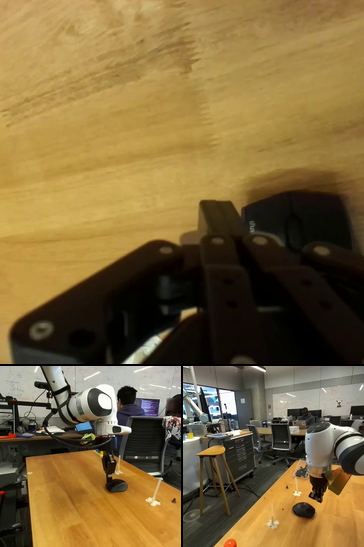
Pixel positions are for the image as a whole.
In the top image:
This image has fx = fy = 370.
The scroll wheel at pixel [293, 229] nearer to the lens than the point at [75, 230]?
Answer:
yes
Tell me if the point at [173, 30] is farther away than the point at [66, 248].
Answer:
no
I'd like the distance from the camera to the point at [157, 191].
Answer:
0.239 m
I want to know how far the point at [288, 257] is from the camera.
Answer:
0.123 m
